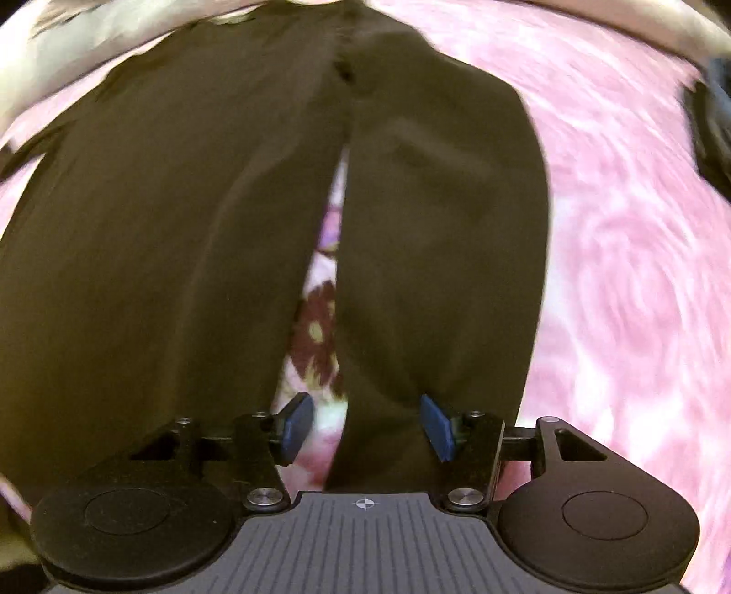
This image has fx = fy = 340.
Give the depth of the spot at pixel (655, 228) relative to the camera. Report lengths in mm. Depth: 199 mm.
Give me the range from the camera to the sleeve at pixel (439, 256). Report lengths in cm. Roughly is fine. 15 cm from the camera.
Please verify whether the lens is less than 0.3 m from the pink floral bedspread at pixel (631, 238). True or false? True
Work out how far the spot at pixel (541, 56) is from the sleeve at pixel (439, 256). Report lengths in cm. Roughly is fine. Straight line: 26 cm.
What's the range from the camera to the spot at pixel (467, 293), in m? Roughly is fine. Roughly 0.15 m from the viewpoint.
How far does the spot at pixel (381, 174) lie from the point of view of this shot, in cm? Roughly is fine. About 17 cm.
